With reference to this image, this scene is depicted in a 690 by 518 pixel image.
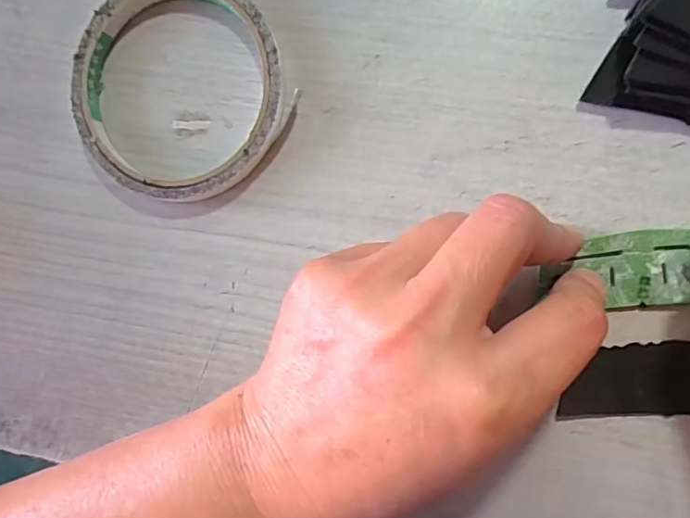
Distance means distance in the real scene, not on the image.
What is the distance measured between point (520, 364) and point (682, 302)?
0.299ft

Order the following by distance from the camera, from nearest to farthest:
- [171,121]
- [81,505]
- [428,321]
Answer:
[428,321]
[81,505]
[171,121]

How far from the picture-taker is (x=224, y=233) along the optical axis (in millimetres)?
222

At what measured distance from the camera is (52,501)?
0.185 meters

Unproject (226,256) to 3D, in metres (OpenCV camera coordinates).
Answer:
(-0.049, -0.001, 0.222)

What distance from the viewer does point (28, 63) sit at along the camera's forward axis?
232 millimetres

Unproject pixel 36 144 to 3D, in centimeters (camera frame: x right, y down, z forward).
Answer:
(-13.4, -5.0, 23.5)

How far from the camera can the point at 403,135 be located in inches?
8.37

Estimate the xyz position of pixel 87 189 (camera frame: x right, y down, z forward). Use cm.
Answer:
(-11.1, -3.0, 23.2)

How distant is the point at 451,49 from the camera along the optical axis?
209mm

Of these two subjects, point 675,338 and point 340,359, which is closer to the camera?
point 340,359

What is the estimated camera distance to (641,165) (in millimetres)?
198

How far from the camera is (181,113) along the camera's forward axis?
22.5 centimetres

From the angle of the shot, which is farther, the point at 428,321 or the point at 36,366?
the point at 36,366

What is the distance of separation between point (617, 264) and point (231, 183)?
0.151m

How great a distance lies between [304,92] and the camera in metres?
0.218

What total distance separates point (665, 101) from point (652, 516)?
0.151 m

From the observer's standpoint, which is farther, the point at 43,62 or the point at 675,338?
the point at 43,62

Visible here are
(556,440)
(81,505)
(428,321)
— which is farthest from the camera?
(556,440)

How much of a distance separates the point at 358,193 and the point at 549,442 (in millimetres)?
121

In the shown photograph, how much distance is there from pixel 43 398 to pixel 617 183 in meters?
0.251

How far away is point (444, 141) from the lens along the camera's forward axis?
210 millimetres

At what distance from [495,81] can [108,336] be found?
18.9 cm
